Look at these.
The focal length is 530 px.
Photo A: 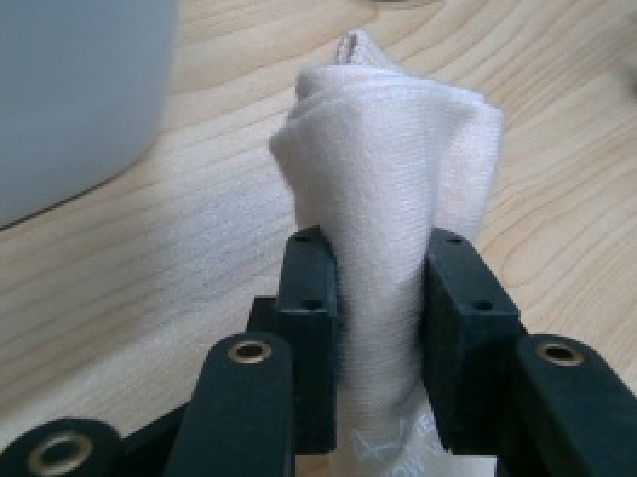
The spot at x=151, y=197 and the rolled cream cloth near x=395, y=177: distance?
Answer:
3.4 inches
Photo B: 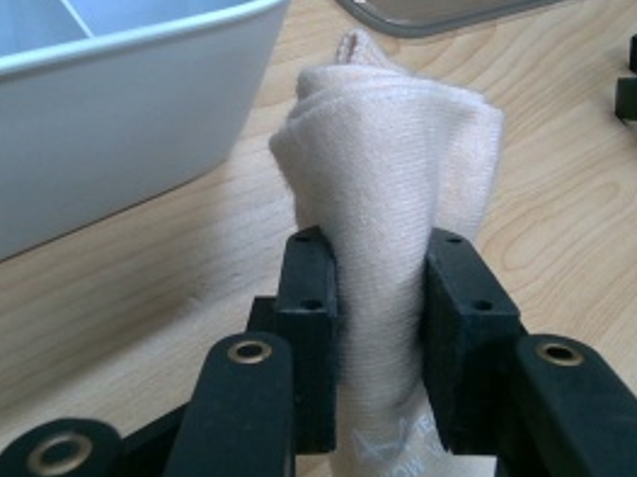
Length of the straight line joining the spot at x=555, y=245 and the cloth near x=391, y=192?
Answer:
6.8 inches
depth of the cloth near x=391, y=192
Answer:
3.5 inches
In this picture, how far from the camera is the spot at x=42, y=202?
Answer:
5.4 inches
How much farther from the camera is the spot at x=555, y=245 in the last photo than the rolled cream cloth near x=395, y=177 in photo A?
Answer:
5.7 inches
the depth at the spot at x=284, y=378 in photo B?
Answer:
2.5 inches
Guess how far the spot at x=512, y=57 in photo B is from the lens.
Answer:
11.9 inches
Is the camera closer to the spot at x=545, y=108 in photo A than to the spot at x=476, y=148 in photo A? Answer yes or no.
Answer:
no
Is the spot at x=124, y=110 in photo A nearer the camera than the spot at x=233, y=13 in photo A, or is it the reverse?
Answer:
the spot at x=124, y=110 in photo A
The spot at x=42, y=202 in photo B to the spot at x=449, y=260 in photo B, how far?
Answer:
4.2 inches
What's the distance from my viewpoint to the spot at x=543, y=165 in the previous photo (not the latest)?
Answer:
8.2 inches
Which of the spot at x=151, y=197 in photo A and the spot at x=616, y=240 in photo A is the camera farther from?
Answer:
the spot at x=616, y=240 in photo A
